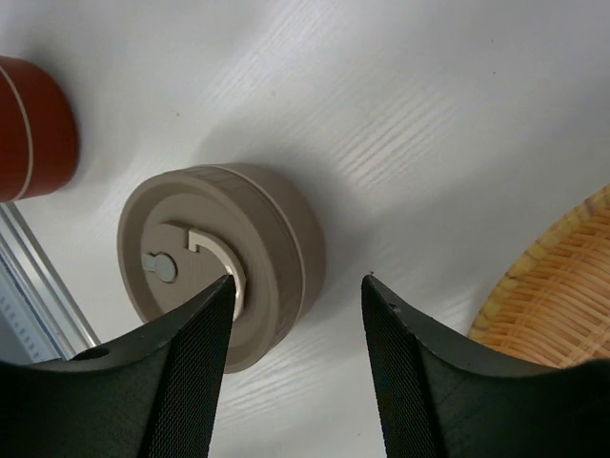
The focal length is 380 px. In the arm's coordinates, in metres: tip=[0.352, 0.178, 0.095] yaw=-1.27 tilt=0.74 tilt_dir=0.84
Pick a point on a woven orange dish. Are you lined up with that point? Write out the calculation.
Woven orange dish: at (545, 314)
Going straight down, the gripper lands at: (355, 235)
Offset right in the image ≈ 0.099 m
Offset up in the image ≈ -0.022 m
Image right, in the arm's axes = (cos(yaw), sin(yaw)) = (cos(-1.27), sin(-1.27)) = (0.296, -0.955)
Image up, in the arm's axes = (-sin(yaw), cos(yaw)) = (0.955, 0.296)
Move = offset right × image right + offset up × image up = 0.099 × (0.296, -0.955) + (-0.022) × (0.955, 0.296) = (0.008, -0.101) m
Target = tip + move = (0.352, 0.178) + (0.008, -0.101) = (0.360, 0.077) m
Distance to move = √(0.008² + (-0.101)²) = 0.101 m
Lined up (within 0.02 m)? 0.101 ≥ 0.02, so no
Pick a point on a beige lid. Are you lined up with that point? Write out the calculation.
Beige lid: at (195, 224)
Going straight down, the gripper lands at: (355, 235)
Offset right in the image ≈ -0.071 m
Offset up in the image ≈ 0.011 m
Image right, in the arm's axes = (cos(yaw), sin(yaw)) = (cos(-1.27), sin(-1.27)) = (0.296, -0.955)
Image up, in the arm's axes = (-sin(yaw), cos(yaw)) = (0.955, 0.296)
Move = offset right × image right + offset up × image up = -0.071 × (0.296, -0.955) + 0.011 × (0.955, 0.296) = (-0.011, 0.071) m
Target = tip + move = (0.352, 0.178) + (-0.011, 0.071) = (0.341, 0.249) m
Distance to move = √((-0.011)² + 0.071²) = 0.072 m
Lined up (within 0.02 m)? 0.072 ≥ 0.02, so no
